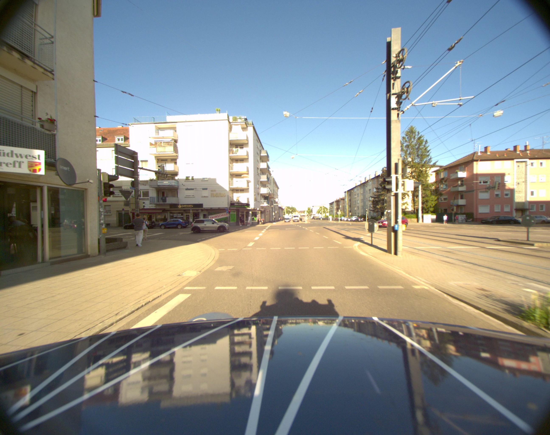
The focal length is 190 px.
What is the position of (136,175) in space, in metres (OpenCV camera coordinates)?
(-10.30, -3.25, 14.30)

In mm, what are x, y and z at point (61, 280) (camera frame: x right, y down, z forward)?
(-5754, 1637, 5174)

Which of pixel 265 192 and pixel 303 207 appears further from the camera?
pixel 303 207

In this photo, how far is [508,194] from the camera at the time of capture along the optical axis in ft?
121

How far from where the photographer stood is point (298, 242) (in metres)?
12.6

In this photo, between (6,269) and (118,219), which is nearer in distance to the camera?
(6,269)

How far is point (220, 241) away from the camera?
538 inches

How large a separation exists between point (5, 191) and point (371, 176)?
89185 millimetres

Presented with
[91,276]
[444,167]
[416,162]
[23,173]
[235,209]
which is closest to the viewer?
[23,173]

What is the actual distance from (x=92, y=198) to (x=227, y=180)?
85.5 feet

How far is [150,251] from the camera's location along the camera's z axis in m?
9.58

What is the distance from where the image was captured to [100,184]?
7.20 m

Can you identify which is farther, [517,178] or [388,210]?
[517,178]

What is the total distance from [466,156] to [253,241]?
54677mm

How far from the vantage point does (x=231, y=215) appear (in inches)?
1360

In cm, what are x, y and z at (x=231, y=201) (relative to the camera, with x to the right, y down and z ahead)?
(-786, -313, 3412)

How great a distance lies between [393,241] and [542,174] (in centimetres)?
5576

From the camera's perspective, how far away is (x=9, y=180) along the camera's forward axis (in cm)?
520

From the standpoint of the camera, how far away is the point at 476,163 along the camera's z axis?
1464 inches

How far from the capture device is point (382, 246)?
10322mm

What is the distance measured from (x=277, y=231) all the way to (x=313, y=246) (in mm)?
10109

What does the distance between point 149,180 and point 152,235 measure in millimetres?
19653

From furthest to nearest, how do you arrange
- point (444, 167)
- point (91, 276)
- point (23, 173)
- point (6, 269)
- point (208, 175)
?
point (444, 167) > point (208, 175) > point (6, 269) > point (91, 276) > point (23, 173)
